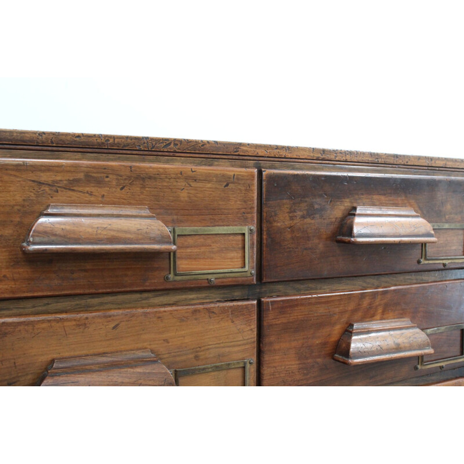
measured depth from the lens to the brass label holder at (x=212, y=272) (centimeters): 52.0
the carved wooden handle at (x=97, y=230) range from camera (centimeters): 47.2
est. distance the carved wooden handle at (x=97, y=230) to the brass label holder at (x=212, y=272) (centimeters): 10.1
